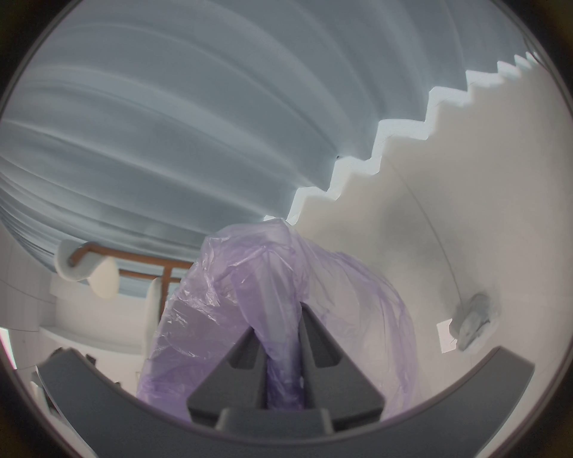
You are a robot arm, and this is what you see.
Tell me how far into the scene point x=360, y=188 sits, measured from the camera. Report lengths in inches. around 17.4 in
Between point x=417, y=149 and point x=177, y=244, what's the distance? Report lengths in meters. around 0.968 m
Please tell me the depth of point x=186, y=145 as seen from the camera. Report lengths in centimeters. around 31.9 cm
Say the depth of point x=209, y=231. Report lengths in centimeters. around 55.7 cm
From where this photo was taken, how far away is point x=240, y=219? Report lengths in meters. around 0.622 m
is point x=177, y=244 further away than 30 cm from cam yep
